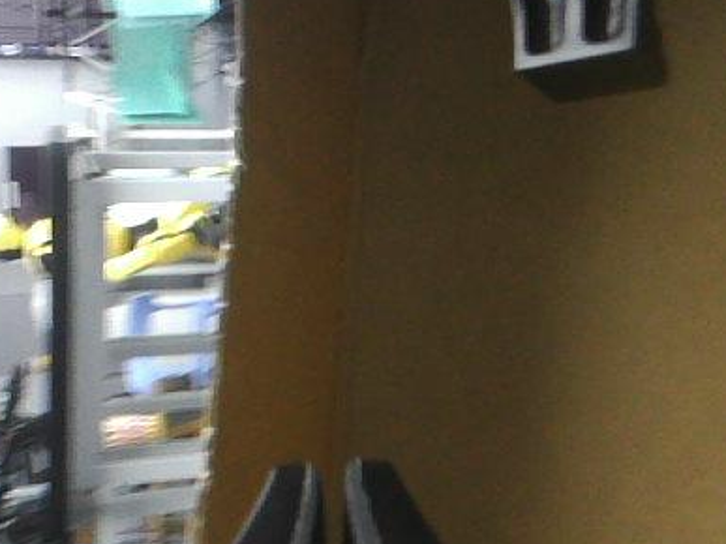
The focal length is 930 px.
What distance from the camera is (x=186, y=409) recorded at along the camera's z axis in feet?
11.322

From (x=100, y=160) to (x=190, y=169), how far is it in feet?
0.629

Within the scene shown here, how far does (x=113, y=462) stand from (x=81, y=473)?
84 mm

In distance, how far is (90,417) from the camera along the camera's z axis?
1883mm

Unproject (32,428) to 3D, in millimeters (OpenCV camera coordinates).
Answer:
(-810, 385, 2247)

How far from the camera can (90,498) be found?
1983 millimetres

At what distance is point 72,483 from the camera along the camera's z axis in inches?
73.41

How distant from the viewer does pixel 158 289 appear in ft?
15.213

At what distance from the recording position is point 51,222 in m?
1.751

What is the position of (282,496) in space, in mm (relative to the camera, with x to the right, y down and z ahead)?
(-9, 25, 104)

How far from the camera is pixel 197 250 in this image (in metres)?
3.647

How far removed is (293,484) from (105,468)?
6.349 ft

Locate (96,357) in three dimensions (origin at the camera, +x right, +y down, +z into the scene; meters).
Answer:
(-0.541, 0.174, 1.865)

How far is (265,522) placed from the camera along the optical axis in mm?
98

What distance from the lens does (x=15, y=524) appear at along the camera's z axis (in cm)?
197.0
